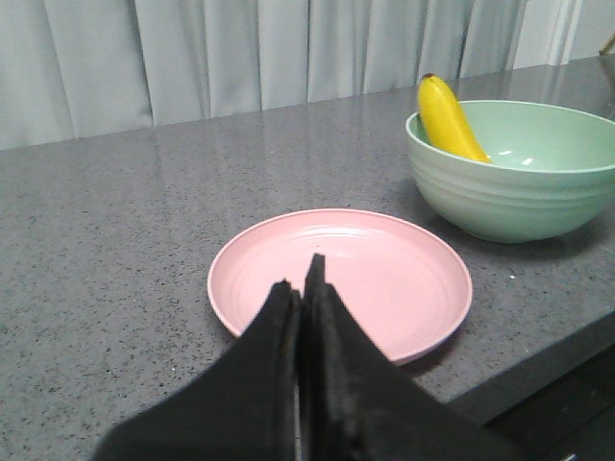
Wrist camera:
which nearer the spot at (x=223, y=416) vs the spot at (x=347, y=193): The spot at (x=223, y=416)
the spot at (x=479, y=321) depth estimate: 0.35 metres
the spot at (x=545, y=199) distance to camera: 0.36 metres
